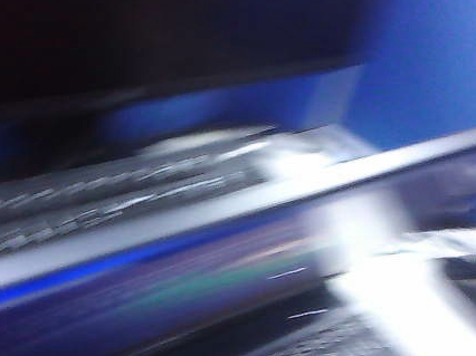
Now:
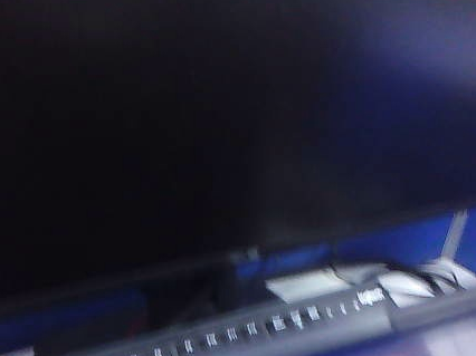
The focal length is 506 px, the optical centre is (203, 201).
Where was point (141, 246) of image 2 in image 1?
out of view
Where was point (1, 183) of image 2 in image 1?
out of view
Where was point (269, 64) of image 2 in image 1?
out of view
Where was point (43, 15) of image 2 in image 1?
out of view
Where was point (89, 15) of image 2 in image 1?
out of view
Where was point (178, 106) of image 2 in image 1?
out of view
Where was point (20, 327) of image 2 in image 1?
out of view
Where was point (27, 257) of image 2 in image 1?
out of view
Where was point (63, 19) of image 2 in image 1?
out of view
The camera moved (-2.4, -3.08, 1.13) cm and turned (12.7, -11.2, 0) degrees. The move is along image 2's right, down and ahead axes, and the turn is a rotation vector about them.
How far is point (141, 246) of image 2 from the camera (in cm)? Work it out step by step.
Match in image 1: out of view, so can't triangulate
Estimated depth ≈ 31.9 cm
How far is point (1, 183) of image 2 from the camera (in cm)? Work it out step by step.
Match in image 1: out of view, so can't triangulate
Estimated depth ≈ 25.9 cm
